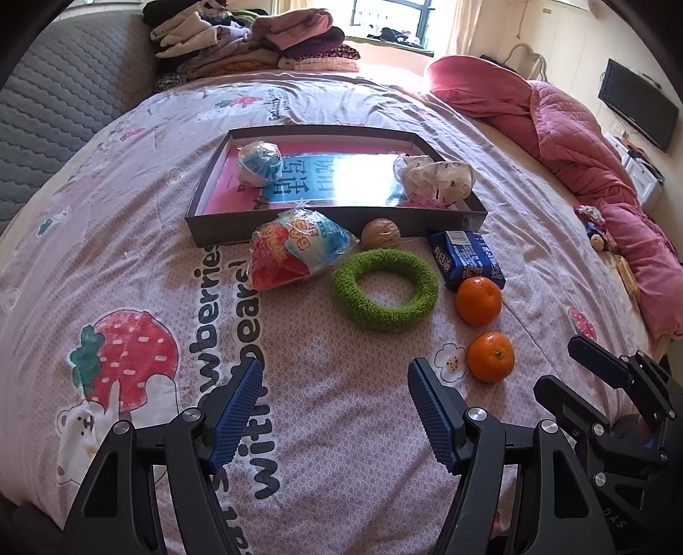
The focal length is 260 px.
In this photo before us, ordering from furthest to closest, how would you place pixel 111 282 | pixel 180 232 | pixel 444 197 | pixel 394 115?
pixel 394 115, pixel 444 197, pixel 180 232, pixel 111 282

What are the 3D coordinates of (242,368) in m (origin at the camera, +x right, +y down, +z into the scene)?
(-0.040, 0.032, 0.103)

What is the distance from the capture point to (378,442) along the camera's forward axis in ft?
0.46

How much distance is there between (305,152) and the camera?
0.33m

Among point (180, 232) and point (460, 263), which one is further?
point (180, 232)

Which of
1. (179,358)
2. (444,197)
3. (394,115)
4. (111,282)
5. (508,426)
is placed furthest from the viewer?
(394,115)

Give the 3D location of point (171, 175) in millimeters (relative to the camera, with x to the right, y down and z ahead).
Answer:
(-222, -158, 277)

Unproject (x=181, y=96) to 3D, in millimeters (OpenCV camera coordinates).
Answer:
(-463, -584, 515)

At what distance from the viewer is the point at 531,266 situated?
24.9 centimetres

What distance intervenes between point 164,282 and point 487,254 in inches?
11.34

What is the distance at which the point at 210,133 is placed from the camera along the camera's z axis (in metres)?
0.36

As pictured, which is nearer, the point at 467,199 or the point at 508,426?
the point at 508,426

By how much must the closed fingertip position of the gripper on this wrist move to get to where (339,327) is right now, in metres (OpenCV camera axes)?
(0.002, -0.011, 0.048)

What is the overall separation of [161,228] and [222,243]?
83 mm

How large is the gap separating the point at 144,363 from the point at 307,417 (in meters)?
0.12

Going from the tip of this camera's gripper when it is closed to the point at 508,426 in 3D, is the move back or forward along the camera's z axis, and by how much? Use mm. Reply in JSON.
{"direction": "back", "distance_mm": 63}

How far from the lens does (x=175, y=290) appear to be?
0.18 metres

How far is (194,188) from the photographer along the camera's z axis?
0.889 ft

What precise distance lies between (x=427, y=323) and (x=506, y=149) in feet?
2.11

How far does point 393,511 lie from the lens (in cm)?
11.1

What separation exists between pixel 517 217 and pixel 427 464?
331mm

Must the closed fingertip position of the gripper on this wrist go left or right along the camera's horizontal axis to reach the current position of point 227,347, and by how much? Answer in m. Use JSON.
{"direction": "left", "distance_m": 0.073}

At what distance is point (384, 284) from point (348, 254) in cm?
4.2

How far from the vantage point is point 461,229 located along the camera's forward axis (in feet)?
0.82

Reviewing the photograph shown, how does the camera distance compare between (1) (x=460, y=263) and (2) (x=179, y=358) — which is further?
(1) (x=460, y=263)

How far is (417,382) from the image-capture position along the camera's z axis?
0.342 ft

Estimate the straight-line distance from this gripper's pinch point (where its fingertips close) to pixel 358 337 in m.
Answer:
0.05
